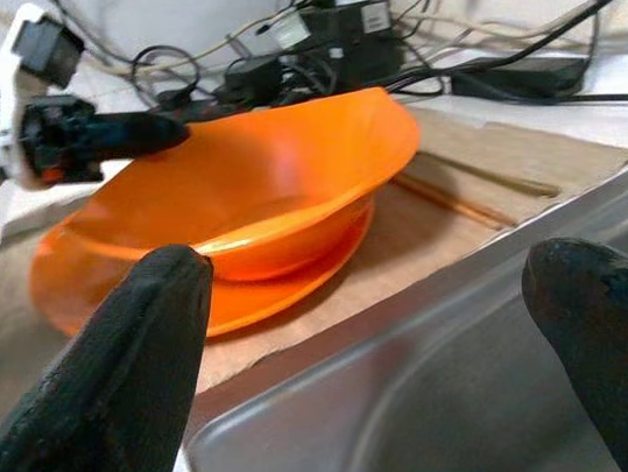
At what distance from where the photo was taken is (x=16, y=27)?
0.988 feet

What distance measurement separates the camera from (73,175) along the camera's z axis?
30.6 centimetres

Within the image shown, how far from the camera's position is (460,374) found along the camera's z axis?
21.9cm

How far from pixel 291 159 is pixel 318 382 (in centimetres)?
19.6

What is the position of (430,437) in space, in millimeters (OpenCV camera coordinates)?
(51, 88, 206)

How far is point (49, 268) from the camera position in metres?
0.272

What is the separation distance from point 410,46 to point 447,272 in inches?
18.82

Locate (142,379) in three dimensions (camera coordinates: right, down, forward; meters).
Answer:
(-0.024, 0.020, 0.067)

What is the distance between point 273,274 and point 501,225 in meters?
0.139

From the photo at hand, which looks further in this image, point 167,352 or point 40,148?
point 40,148

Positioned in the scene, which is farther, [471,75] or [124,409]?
[471,75]

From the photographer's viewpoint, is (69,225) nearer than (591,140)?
Yes

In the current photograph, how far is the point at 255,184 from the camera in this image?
1.149 feet

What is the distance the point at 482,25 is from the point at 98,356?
592 mm

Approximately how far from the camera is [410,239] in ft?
0.914

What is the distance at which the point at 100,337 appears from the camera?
2.57 inches

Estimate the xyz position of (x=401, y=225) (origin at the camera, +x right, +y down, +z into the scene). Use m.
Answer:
(0.055, -0.007, 0.294)

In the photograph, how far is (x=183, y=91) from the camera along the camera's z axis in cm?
65.9

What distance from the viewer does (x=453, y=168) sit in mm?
352

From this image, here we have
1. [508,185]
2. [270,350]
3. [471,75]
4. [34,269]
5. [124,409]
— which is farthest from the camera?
[471,75]

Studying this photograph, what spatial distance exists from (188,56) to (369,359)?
0.670 metres

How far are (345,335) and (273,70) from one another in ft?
1.427

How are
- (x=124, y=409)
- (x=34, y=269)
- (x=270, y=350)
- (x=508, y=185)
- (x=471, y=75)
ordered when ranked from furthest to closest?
1. (x=471, y=75)
2. (x=508, y=185)
3. (x=34, y=269)
4. (x=270, y=350)
5. (x=124, y=409)
